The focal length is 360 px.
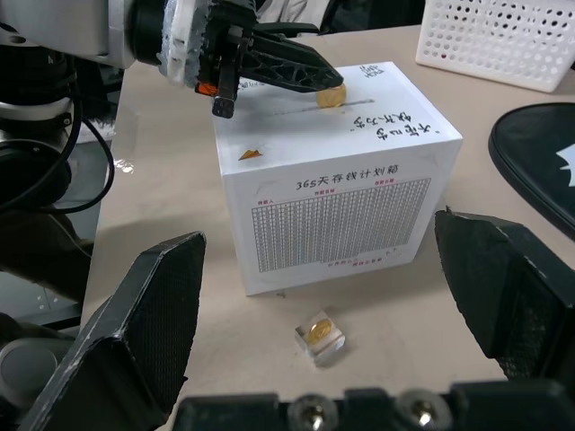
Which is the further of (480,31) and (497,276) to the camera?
(480,31)

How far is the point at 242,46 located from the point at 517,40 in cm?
47.9

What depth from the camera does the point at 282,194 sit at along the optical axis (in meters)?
0.24

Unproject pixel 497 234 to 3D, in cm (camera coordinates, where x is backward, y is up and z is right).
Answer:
(-7.4, -0.4, 4.4)

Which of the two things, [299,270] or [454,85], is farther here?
[454,85]

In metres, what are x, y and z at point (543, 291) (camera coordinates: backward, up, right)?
(-0.061, -0.013, 0.045)

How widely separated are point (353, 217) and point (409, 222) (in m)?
0.05

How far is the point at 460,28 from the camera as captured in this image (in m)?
0.54

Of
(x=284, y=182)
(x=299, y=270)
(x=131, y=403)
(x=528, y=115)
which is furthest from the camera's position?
(x=528, y=115)

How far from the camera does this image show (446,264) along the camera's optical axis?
3.75 inches

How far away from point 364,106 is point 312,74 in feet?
0.16

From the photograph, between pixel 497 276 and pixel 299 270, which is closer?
pixel 497 276

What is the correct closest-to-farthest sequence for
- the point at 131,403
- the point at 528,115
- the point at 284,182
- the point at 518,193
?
the point at 131,403
the point at 284,182
the point at 518,193
the point at 528,115

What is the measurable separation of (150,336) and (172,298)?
0.45 inches

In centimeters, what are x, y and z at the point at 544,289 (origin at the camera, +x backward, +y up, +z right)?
(-6.1, -1.3, 4.5)

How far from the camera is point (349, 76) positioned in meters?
0.30

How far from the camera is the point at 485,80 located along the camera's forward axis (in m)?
0.55

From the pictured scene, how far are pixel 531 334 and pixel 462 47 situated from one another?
1.983 ft

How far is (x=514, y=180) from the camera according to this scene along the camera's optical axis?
0.38 metres

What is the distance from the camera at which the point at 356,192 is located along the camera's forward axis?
25.2 centimetres

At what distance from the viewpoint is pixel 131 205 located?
1.308 feet

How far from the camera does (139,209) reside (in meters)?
0.39
